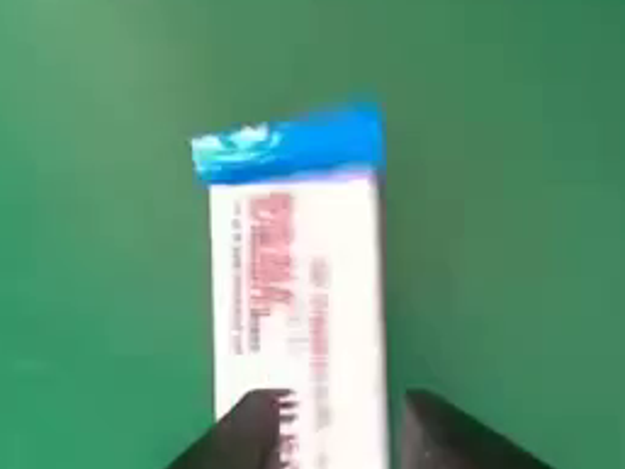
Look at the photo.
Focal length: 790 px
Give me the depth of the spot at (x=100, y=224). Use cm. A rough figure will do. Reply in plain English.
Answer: In camera coordinates, the spot at (x=100, y=224) has a depth of 14 centimetres.
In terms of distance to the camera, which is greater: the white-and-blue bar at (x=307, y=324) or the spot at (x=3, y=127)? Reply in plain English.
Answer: Of the white-and-blue bar at (x=307, y=324) and the spot at (x=3, y=127), the more distant from the viewpoint is the spot at (x=3, y=127).
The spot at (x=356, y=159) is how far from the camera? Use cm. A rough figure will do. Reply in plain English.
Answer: The camera is separated from the spot at (x=356, y=159) by 12 centimetres.
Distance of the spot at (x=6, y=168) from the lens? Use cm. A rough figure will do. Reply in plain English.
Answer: From the look of it, the spot at (x=6, y=168) is 14 centimetres from the camera.
